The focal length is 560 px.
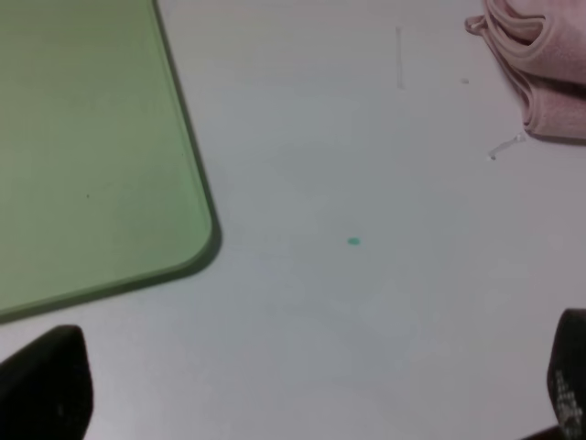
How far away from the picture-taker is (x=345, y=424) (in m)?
0.351

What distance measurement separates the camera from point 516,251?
0.419 metres

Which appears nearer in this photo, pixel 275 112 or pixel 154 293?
pixel 154 293

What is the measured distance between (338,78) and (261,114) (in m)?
0.083

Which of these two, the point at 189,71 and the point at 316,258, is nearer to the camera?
the point at 316,258

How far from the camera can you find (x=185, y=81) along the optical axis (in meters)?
0.513

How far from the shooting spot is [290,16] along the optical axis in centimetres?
56.4

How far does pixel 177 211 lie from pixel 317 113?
154mm

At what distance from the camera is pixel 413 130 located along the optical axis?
1.587 ft

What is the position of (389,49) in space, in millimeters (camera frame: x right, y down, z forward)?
(94, -162, 540)

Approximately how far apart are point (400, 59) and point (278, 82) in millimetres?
120

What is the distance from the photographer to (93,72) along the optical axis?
0.512m

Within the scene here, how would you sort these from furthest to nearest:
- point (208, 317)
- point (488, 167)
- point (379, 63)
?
point (379, 63) > point (488, 167) > point (208, 317)

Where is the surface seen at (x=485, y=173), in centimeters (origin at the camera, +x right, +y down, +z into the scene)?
(15.9, -3.5, 45.9)

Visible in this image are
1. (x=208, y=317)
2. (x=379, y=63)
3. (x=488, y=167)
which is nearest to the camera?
(x=208, y=317)

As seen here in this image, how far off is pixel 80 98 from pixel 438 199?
12.61 inches

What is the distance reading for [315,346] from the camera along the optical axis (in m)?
0.377

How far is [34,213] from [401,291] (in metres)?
0.283

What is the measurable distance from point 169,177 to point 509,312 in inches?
10.85

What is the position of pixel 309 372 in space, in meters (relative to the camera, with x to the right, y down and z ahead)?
(0.012, 0.102, 0.368)

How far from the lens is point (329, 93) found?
0.507 m

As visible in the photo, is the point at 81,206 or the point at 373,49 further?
the point at 373,49

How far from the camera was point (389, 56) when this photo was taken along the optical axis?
21.02 inches
